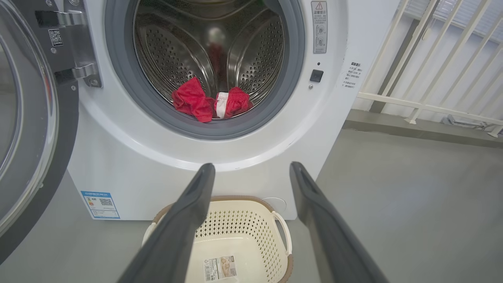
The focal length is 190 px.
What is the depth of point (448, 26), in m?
1.09
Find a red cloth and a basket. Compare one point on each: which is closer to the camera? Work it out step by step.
Red cloth: pixel (233, 103), depth ≈ 44.4 cm
Basket: pixel (240, 254), depth ≈ 51.9 cm
Comparison: 44.4 < 51.9
Closer: red cloth
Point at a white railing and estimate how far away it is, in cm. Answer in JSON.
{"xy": [421, 102], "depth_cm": 143.5}
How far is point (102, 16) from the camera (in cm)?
26.8
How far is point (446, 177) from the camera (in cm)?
106.1
